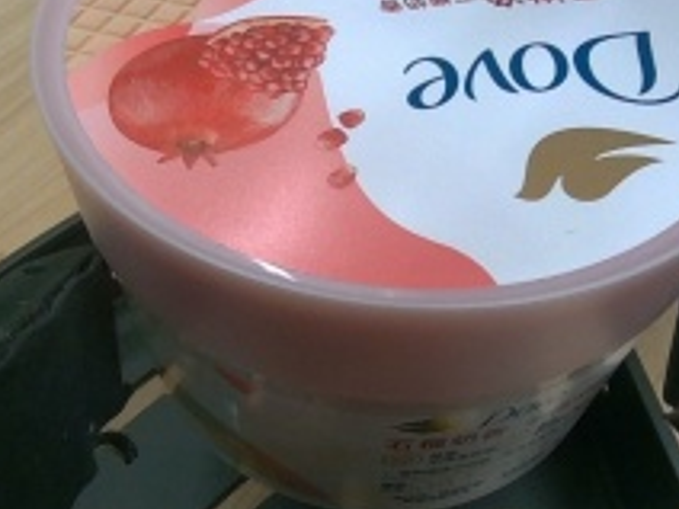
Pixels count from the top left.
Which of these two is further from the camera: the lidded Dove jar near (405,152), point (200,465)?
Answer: point (200,465)
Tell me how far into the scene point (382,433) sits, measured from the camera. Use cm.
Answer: 7.7 centimetres
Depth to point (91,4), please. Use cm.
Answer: 8.1 centimetres
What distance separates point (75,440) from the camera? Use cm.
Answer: 8.1 centimetres
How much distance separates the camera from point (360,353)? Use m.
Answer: 0.064 metres
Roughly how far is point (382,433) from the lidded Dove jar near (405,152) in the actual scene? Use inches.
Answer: 1.2 inches
